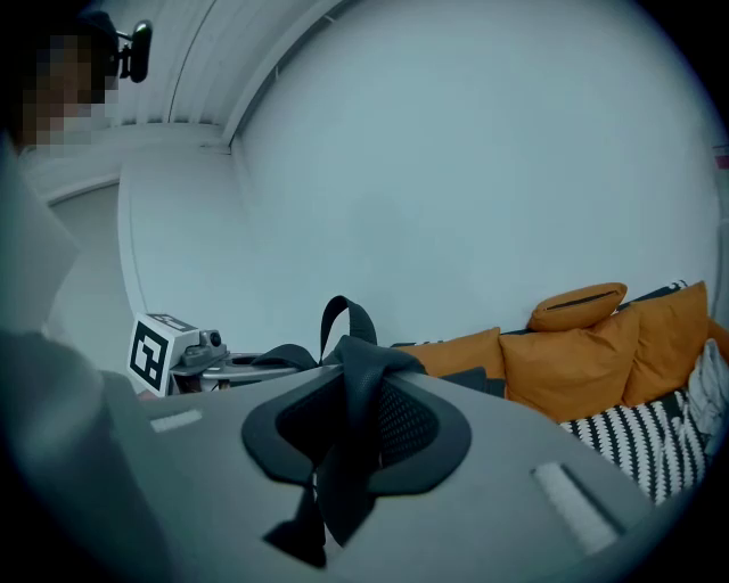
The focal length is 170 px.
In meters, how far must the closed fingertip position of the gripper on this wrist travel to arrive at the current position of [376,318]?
0.823

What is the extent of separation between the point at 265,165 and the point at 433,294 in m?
1.483

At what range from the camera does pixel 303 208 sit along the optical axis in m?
0.972

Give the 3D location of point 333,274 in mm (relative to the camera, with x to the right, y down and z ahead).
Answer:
(-180, -72, 985)

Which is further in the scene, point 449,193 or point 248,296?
point 248,296

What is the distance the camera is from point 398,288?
0.810 metres

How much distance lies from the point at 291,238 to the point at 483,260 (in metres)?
1.101

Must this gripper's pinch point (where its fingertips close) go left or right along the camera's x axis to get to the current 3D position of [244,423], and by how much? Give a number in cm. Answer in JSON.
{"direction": "left", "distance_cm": 3.7}

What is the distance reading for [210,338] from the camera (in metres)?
0.155

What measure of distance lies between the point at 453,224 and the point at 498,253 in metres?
0.203

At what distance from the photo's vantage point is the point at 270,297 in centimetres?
133.4

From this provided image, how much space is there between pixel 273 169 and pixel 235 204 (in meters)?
0.530

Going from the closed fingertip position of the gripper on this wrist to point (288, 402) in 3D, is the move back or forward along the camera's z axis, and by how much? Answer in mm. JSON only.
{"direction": "back", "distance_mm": 42}

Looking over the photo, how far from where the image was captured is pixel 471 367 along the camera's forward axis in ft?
1.757

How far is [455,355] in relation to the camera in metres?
0.587

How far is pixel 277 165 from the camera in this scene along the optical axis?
1.006 meters

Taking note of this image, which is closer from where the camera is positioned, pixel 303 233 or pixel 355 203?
pixel 355 203

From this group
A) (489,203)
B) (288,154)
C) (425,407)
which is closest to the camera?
(425,407)

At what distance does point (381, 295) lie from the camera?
34.17 inches

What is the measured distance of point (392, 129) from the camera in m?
0.598

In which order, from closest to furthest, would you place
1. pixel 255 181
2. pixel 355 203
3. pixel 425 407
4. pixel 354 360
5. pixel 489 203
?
pixel 425 407, pixel 354 360, pixel 489 203, pixel 355 203, pixel 255 181

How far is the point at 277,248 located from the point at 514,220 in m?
1.380

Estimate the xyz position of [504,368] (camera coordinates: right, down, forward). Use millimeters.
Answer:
(496, 288, 480)

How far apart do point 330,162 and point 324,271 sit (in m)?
0.617

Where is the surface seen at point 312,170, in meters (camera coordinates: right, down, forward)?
(-0.300, -0.682, 0.868)

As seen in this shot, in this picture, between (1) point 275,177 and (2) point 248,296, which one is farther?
(2) point 248,296

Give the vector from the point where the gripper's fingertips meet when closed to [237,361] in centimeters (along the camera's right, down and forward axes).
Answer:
(-14.2, 3.4, 6.1)
